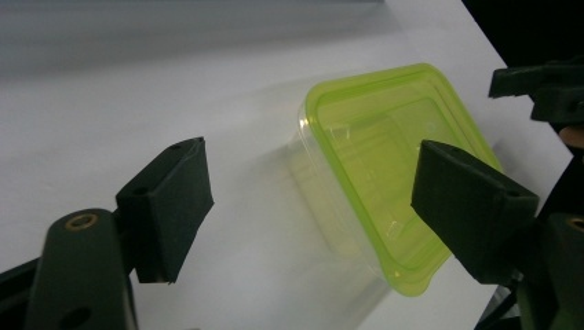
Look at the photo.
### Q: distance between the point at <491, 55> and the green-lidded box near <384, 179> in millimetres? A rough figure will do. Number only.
380

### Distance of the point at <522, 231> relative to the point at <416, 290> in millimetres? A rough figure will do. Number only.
80

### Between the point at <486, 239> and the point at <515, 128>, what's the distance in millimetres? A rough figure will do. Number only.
406

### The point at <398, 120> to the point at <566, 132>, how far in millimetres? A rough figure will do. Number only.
143

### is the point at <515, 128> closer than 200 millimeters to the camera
No

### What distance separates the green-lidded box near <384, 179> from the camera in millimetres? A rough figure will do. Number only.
226

